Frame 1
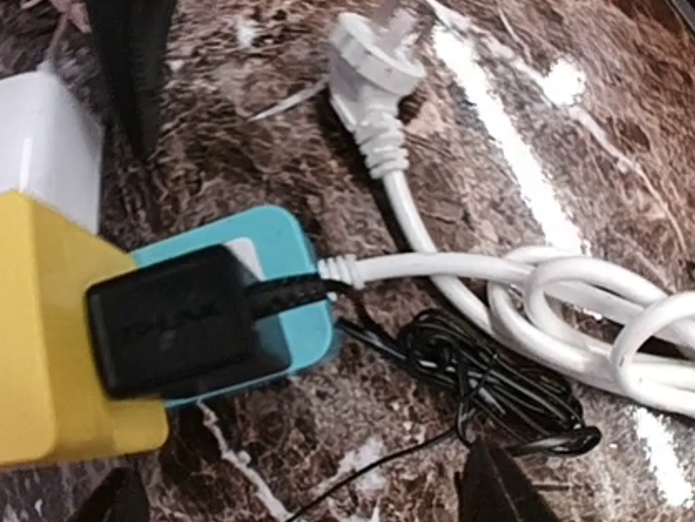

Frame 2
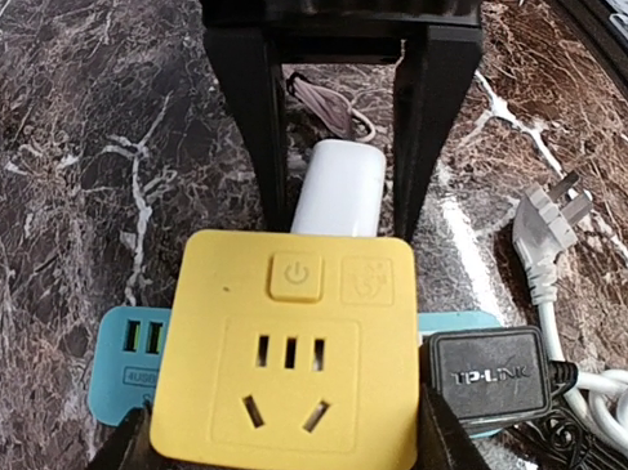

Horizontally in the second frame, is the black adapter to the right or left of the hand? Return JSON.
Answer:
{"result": "right"}
